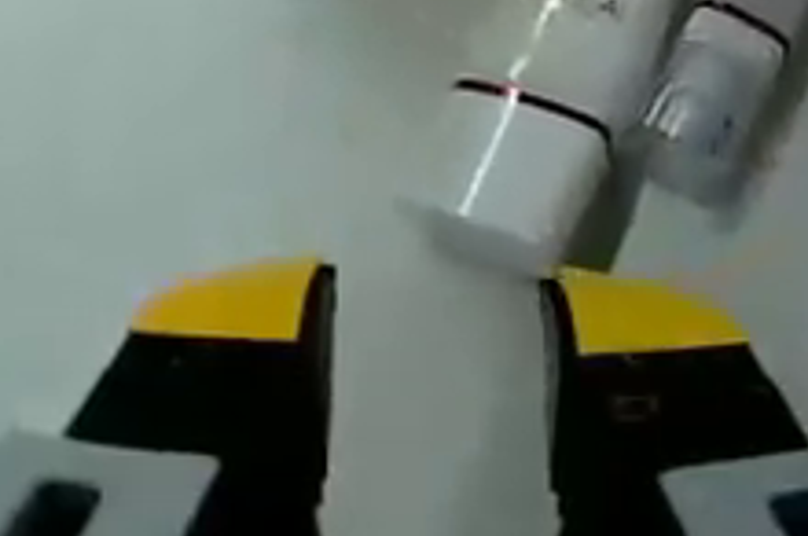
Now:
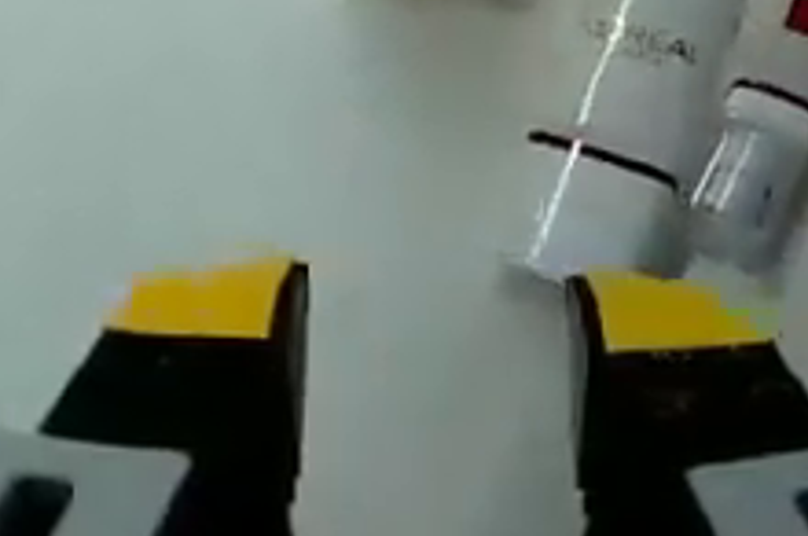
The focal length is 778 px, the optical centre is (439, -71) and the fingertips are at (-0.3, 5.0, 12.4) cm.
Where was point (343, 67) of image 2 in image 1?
[283, 3]
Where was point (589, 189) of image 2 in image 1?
[524, 139]
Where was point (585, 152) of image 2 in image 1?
[522, 100]
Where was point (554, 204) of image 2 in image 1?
[489, 158]
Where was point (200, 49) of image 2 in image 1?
out of view
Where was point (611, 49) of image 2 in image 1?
[552, 7]
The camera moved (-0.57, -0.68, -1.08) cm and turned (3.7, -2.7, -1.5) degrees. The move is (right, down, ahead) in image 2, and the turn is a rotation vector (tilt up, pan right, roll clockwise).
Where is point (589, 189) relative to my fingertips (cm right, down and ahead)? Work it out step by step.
In image 1: (524, 139)
Lens distortion: too large to triangulate
Estimated depth ≈ 18.0 cm
Right of the camera ≈ 3.7 cm
Down from the camera ≈ 6.3 cm
Offset = (right, down, depth) - fingertips = (3.7, 6.3, 18.0) - (-0.3, 5.0, 12.4) = (4.0, 1.3, 5.6) cm
Between the fingers? no
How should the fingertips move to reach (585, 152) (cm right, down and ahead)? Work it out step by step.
In image 1: (522, 100)
Lens distortion: too large to triangulate
Estimated depth ≈ 18.4 cm
Right of the camera ≈ 3.6 cm
Down from the camera ≈ 5.5 cm
Offset = (right, down, depth) - fingertips = (3.6, 5.5, 18.4) - (-0.3, 5.0, 12.4) = (3.9, 0.5, 6.0) cm
Between the fingers? no
